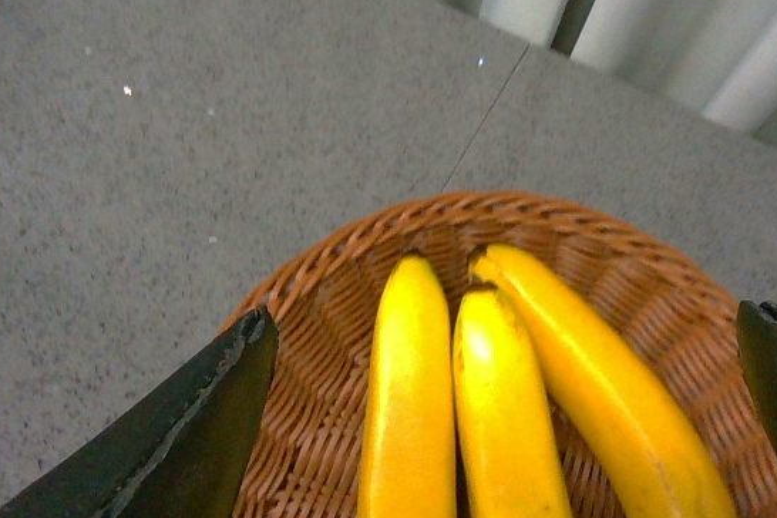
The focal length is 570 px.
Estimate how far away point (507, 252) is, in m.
0.272
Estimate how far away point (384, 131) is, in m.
0.376
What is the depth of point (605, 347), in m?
0.252
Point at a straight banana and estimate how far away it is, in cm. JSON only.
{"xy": [517, 484], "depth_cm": 19.4}
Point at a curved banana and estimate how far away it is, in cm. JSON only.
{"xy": [656, 460], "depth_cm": 22.8}
